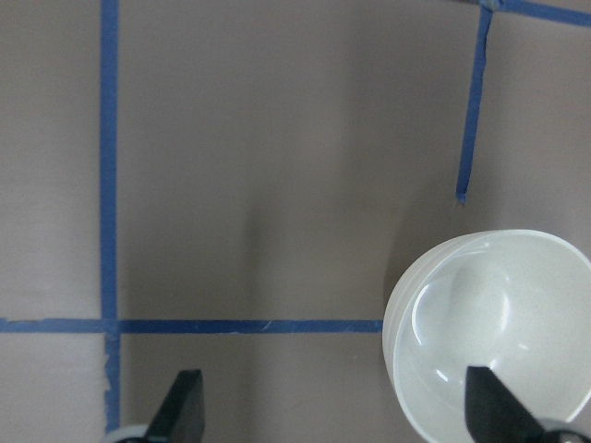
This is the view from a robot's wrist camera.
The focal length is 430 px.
Operator: I need to know which of the spot at pixel <500, 277> and the spot at pixel <2, 209> is farther from the camera.
Robot: The spot at pixel <500, 277>.
Operator: How far from the camera would you say the spot at pixel <332, 342> is?
Robot: About 12 inches.
Operator: Tell me the distance from the camera to the spot at pixel <523, 302>.
Robot: About 13 inches.
Operator: How far away from the viewer does the spot at pixel <194, 396> sit?
Robot: About 5 inches.
Operator: How far into the scene is the spot at pixel <415, 173>, counting from the camera?
Robot: About 12 inches.
Operator: What distance is the spot at pixel <121, 113> from the camera at?
Robot: About 10 inches.
Operator: From the spot at pixel <2, 209>, how far is the spot at pixel <121, 113>?
Robot: About 4 inches.
